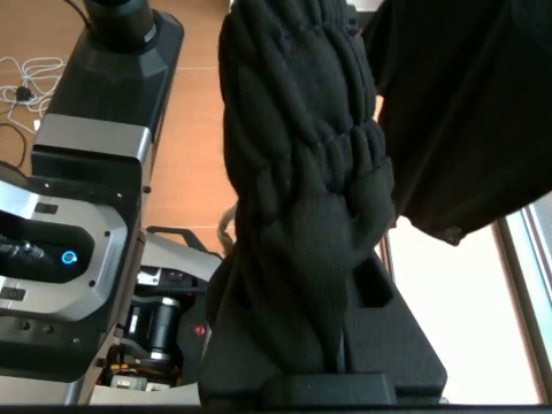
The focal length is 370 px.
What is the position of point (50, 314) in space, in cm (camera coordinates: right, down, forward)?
(-24.5, 11.7, 39.8)

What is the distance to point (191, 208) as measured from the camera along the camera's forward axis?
1.40 m

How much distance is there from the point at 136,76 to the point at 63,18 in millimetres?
1781

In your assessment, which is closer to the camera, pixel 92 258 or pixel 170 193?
pixel 92 258

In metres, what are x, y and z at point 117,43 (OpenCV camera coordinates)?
(-0.221, -0.229, 0.517)

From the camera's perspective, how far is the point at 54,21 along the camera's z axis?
1860 millimetres

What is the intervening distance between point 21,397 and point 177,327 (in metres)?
0.69

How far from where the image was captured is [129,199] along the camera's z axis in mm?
481

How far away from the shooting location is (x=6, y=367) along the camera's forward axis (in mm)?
369

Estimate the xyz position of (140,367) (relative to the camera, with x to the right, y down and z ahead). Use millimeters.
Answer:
(-365, 434, 997)

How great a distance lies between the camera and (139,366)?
1.00 metres

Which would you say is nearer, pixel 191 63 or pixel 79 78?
pixel 79 78

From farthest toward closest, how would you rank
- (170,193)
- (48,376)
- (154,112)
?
(170,193), (154,112), (48,376)

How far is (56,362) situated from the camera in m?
0.38

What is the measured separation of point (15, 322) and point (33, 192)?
0.15 meters

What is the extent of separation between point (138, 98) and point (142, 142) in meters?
0.07

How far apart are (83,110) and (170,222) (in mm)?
900

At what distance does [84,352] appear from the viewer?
0.40 metres

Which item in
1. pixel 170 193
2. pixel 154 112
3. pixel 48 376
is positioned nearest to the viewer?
pixel 48 376

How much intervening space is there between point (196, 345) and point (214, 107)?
39.38 inches

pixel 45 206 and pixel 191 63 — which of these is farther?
pixel 191 63

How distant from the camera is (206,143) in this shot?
4.981 ft

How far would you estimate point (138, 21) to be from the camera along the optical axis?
50.3 cm
